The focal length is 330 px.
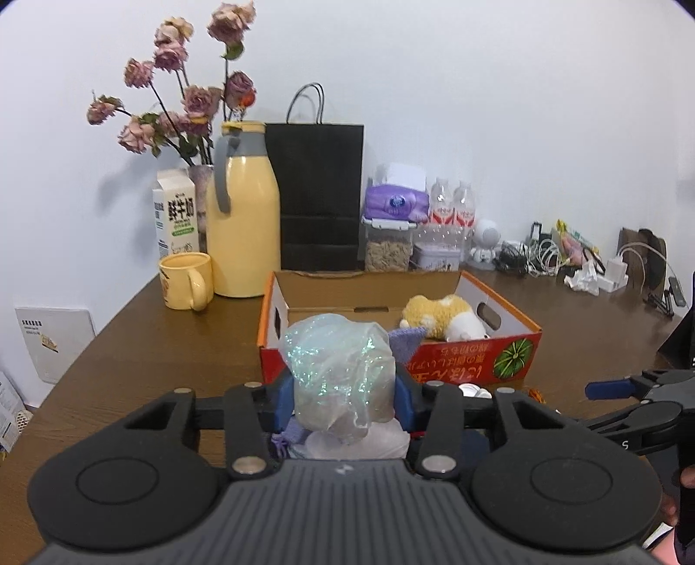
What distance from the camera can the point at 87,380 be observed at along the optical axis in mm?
305

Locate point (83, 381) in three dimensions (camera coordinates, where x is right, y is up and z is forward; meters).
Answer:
(-0.334, -0.116, 0.300)

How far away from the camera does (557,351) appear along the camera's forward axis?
43.0cm

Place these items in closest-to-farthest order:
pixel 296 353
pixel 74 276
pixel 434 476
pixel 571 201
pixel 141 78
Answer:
pixel 434 476 < pixel 296 353 < pixel 141 78 < pixel 74 276 < pixel 571 201

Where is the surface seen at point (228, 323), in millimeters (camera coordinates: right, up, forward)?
(-180, -50, 477)

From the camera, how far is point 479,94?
700mm

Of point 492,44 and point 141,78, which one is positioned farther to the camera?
point 492,44

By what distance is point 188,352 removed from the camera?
1.291ft

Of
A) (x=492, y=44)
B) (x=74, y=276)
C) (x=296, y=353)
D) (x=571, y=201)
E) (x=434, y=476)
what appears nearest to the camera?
(x=434, y=476)

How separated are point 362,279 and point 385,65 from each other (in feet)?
1.821

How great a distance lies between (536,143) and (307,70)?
26.44 inches

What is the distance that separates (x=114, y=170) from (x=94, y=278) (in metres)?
0.326

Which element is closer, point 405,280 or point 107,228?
point 405,280

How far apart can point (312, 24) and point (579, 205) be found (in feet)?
3.190

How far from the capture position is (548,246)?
807 mm

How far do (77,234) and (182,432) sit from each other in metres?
0.983

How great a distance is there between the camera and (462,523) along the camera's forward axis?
42mm

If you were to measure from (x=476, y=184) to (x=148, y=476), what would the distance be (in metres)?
0.905

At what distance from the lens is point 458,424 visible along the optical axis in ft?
0.250

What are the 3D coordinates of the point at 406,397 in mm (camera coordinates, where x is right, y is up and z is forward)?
(22, -38, 109)

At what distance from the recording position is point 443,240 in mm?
792

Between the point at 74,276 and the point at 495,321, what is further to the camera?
the point at 74,276

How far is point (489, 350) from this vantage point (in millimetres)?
331
